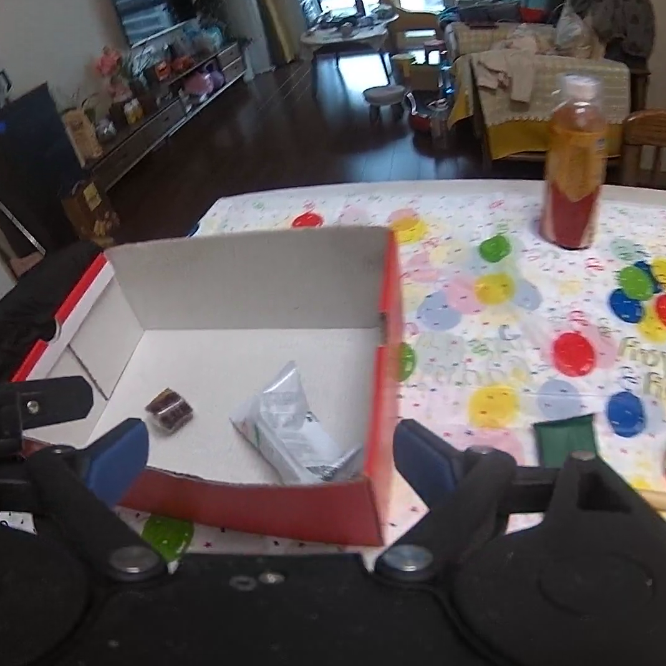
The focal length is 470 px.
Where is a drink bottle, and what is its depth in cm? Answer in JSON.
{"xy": [573, 166], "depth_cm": 37.0}
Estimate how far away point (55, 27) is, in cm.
226.5
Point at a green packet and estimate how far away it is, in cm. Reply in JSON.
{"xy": [566, 441], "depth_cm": 27.8}
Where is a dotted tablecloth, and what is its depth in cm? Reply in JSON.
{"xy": [489, 291], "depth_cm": 41.6}
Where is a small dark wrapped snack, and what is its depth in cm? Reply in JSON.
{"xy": [169, 410], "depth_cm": 37.6}
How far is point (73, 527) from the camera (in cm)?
6.2
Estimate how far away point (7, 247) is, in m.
2.181
